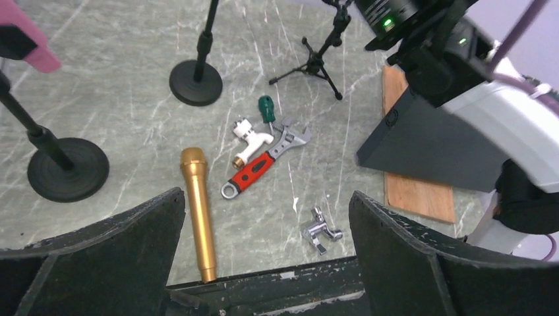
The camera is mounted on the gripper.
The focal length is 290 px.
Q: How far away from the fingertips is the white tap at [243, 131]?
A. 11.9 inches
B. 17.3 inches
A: B. 17.3 inches
